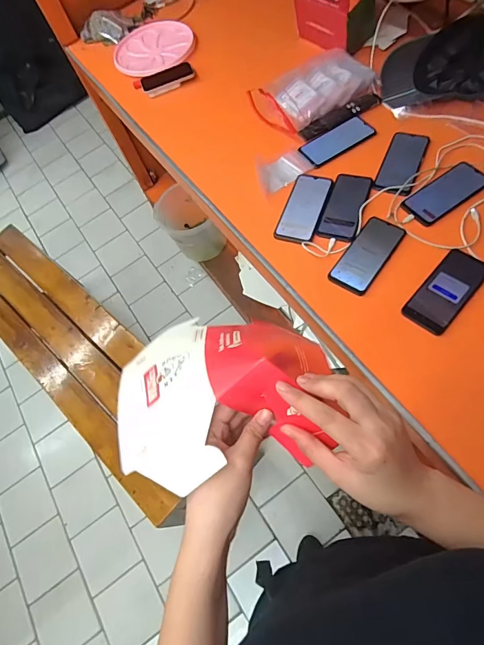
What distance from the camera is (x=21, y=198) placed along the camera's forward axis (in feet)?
6.793

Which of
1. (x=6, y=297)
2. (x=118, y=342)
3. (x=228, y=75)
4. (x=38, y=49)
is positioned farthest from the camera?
(x=38, y=49)

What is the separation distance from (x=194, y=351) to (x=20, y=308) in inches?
40.95

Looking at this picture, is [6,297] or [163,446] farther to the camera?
[6,297]

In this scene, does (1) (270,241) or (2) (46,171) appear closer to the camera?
(1) (270,241)

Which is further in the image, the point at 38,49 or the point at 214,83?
the point at 38,49

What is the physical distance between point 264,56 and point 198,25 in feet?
0.863

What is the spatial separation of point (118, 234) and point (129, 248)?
0.113 metres

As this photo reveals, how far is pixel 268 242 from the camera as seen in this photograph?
75.9cm

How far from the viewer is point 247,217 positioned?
0.799 metres

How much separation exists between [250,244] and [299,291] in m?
0.140

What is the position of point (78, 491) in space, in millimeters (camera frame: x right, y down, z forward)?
(-595, 615, 1402)

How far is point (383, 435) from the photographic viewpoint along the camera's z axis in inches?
11.75

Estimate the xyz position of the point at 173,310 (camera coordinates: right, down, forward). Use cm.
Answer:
(-30.5, -5.4, 171.4)

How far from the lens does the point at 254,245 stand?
0.765m

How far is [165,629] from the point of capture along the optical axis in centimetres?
30.1

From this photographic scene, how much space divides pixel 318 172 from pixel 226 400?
25.11 inches

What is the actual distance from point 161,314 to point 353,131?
43.53 inches

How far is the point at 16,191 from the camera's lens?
207.7cm

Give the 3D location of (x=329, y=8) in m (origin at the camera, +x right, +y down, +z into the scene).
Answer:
(0.201, -0.725, 0.890)

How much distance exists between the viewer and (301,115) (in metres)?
0.851

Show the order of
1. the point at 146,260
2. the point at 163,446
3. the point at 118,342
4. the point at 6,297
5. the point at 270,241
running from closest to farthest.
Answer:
1. the point at 163,446
2. the point at 270,241
3. the point at 118,342
4. the point at 6,297
5. the point at 146,260

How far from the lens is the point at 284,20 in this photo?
1021 mm
